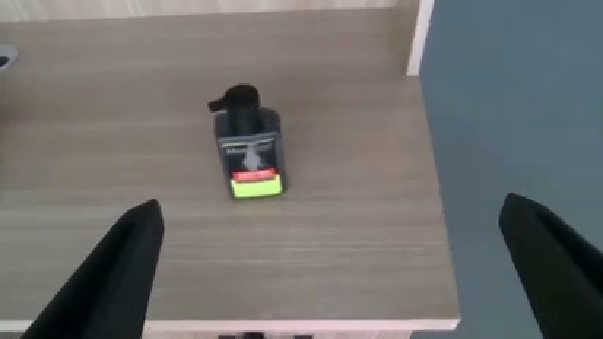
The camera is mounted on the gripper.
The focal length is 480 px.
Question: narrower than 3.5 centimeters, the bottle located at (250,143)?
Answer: No.

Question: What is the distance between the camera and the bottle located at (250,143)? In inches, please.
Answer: I'd estimate 17.4 inches.

